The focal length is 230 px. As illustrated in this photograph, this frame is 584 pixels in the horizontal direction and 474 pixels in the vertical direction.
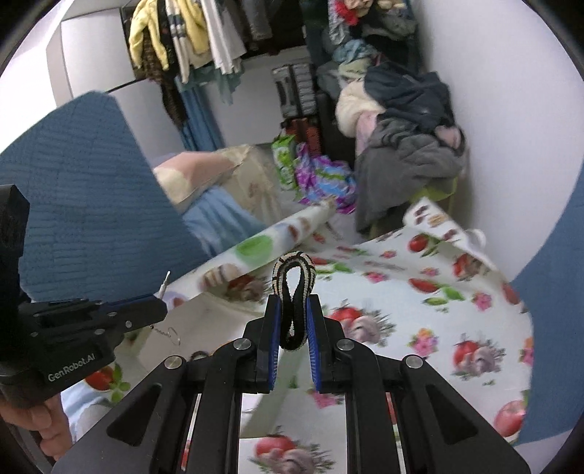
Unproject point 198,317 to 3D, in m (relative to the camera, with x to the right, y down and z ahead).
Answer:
(-0.192, 0.155, 0.422)

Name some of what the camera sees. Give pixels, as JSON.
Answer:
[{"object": "black-and-cream patterned band", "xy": [294, 277]}]

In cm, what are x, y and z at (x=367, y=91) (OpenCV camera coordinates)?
(34.6, -68.7, 80.2)

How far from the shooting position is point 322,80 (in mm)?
1166

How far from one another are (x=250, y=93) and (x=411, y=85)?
66.39 inches

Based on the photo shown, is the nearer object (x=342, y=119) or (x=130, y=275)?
(x=130, y=275)

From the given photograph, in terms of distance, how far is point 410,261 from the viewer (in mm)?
567

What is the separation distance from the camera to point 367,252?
0.703 metres

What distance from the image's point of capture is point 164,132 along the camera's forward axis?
6.170 ft

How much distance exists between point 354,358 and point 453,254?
0.553m

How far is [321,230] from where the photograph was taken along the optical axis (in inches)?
31.15

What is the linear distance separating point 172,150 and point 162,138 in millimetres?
195

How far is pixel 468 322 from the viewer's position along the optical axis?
29.7cm

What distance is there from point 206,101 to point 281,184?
4.917 ft

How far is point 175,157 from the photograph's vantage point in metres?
0.520

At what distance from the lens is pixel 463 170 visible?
69.2 cm

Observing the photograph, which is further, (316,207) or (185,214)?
(316,207)

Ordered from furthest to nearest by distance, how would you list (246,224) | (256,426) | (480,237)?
(246,224)
(480,237)
(256,426)
